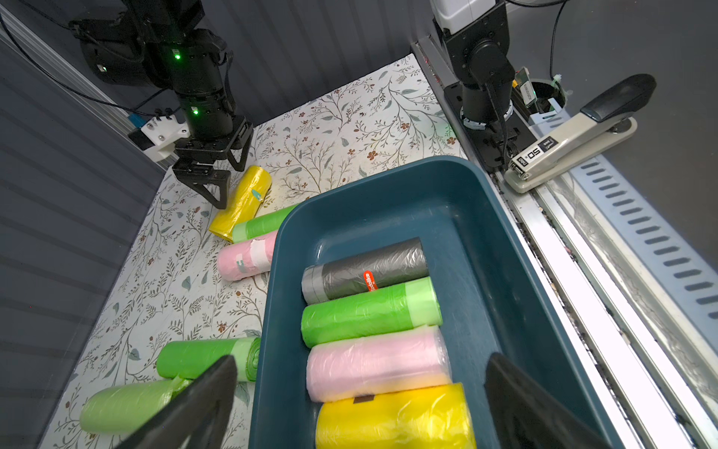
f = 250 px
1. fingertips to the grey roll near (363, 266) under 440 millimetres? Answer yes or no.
yes
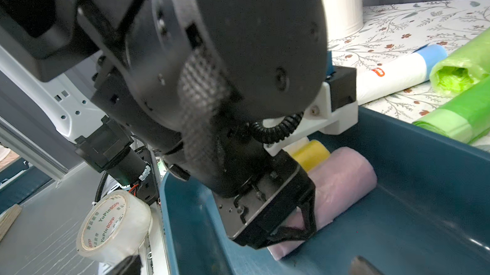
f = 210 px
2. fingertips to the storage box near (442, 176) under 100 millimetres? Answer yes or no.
no
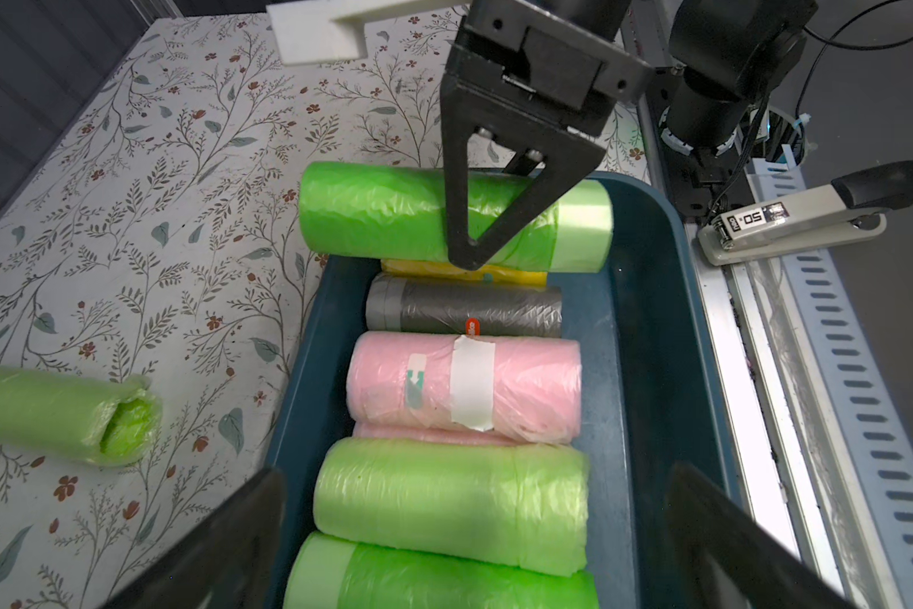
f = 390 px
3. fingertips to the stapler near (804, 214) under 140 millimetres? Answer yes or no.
no
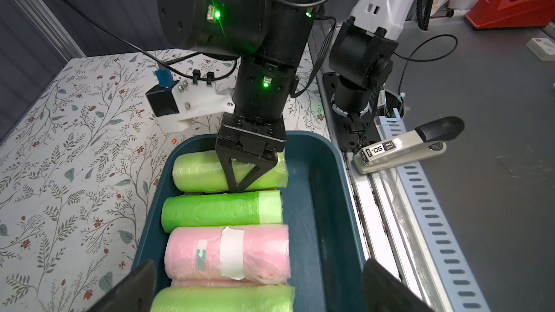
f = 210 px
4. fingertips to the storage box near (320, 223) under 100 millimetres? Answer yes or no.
no
